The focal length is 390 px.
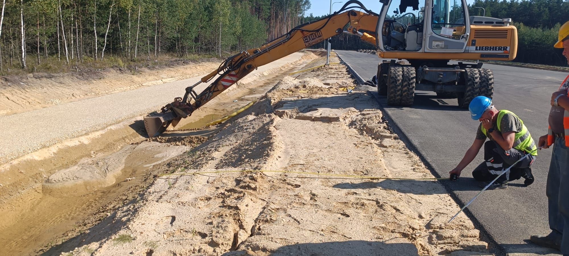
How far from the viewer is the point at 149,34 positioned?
30469 mm

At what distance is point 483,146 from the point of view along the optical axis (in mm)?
7160

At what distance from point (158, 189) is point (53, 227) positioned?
186 centimetres

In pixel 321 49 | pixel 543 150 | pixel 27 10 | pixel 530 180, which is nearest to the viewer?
pixel 530 180

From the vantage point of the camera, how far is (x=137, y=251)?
3.93 metres

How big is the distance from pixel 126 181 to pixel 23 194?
5.84 feet

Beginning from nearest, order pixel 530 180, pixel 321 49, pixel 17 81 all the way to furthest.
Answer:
pixel 530 180, pixel 17 81, pixel 321 49

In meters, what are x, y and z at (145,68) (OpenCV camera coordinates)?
(-7.46, -3.18, 21.14)

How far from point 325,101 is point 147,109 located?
626 cm

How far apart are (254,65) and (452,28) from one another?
5228 mm

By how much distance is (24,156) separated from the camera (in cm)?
816

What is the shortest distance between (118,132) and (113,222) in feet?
21.7

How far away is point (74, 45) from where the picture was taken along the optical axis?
2397 centimetres

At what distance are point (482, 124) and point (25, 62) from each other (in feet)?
62.7

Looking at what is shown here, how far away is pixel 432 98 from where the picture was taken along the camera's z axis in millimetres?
12398

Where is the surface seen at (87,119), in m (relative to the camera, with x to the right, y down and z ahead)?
(-5.69, -0.26, 11.36)

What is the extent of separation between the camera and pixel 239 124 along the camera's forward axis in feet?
34.9

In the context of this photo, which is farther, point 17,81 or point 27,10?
point 27,10

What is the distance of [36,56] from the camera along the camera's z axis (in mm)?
20375

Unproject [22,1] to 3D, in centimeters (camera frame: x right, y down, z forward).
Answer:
(-1061, -513, 1595)

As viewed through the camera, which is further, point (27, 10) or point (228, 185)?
point (27, 10)

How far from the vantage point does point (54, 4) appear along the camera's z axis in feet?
58.4

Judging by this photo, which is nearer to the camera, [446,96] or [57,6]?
[446,96]
